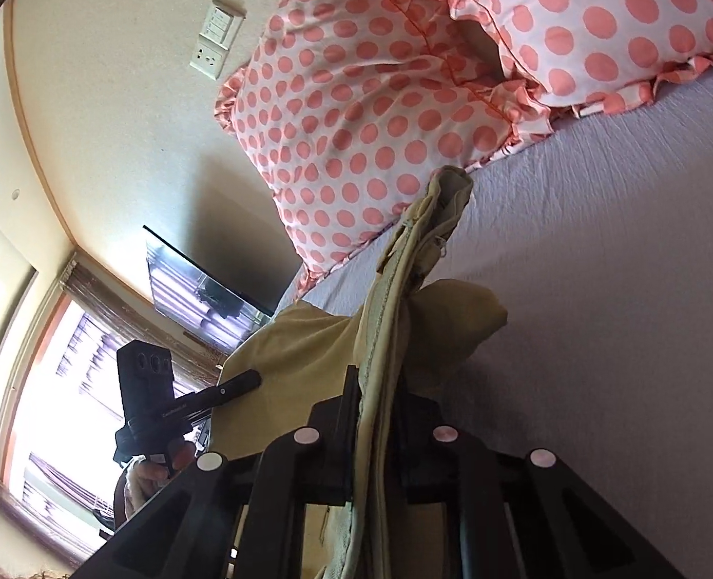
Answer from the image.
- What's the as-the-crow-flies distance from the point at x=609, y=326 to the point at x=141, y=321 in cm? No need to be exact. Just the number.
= 361
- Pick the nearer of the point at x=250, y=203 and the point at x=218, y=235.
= point at x=250, y=203
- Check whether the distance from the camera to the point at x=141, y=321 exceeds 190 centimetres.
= Yes
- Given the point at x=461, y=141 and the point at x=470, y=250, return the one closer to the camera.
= point at x=470, y=250
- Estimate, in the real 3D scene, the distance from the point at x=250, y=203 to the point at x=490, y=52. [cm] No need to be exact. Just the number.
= 70
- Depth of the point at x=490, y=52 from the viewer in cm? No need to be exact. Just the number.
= 29
